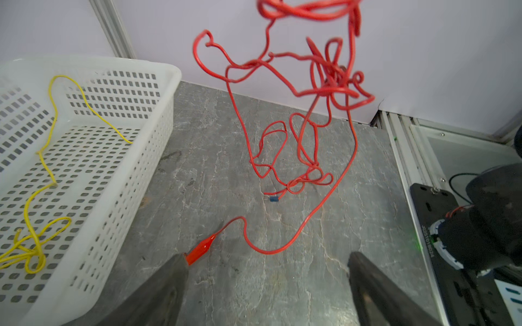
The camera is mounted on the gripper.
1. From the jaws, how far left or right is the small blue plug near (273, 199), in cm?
Right: 1.7 cm.
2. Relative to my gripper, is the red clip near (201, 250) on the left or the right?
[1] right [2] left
2
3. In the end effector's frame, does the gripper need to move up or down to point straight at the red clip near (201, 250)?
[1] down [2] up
1
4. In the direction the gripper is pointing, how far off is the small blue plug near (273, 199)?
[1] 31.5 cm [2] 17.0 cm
2
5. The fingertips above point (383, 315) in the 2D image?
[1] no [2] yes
2
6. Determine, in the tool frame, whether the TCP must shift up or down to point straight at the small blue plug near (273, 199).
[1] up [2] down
2
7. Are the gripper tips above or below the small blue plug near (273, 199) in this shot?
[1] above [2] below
2
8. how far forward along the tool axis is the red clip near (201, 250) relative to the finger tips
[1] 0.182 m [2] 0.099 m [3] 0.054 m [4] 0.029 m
2
